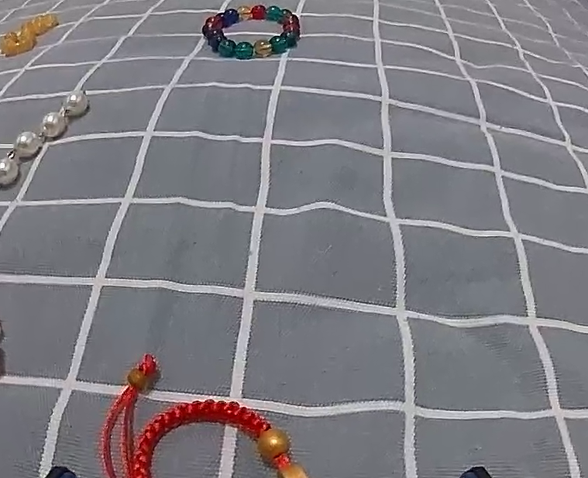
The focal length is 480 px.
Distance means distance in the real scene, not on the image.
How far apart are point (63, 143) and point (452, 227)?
16.4 cm

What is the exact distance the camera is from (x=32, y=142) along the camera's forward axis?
7.35 inches

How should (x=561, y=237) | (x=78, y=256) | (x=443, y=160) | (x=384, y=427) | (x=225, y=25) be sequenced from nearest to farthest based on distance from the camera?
1. (x=384, y=427)
2. (x=78, y=256)
3. (x=561, y=237)
4. (x=443, y=160)
5. (x=225, y=25)

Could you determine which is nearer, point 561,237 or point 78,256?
point 78,256

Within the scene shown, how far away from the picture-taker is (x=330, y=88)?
0.727 ft

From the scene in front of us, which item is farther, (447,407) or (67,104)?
(67,104)

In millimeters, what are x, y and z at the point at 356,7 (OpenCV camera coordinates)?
(44, -166, 309)

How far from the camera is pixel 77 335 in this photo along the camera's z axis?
132 mm

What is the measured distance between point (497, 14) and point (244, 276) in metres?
0.336

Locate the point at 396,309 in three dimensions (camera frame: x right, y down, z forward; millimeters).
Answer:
(32, 21, 147)

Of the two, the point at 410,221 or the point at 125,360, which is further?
the point at 410,221

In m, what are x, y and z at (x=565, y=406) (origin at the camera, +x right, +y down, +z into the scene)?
(0.086, 0.047, 0.125)

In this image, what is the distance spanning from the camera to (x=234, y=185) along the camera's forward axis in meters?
0.176

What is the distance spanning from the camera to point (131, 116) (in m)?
0.202

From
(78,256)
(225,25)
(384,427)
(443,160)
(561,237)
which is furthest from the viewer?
(225,25)

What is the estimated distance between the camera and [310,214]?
16.9 centimetres

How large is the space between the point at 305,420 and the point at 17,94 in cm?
22.5

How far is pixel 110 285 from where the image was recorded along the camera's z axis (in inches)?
5.71

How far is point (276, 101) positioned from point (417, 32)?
13.5 centimetres

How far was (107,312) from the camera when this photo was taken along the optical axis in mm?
138

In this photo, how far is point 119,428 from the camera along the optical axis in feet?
0.369

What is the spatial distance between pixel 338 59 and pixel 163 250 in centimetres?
15.0

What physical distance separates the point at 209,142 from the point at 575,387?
6.38 inches
